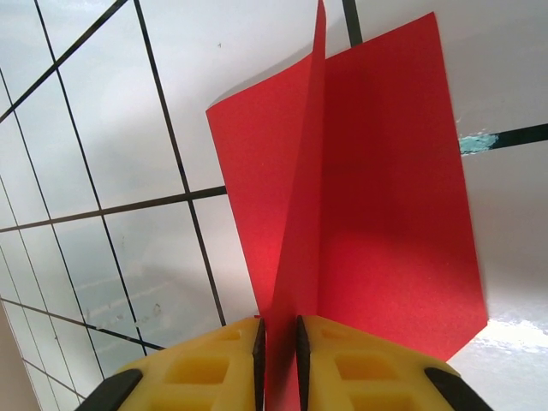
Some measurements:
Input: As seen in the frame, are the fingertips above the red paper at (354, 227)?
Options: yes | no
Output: no
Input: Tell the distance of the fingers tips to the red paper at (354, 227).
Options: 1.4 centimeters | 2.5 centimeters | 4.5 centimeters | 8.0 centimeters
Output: 4.5 centimeters
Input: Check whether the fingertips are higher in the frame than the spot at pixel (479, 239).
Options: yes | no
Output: no
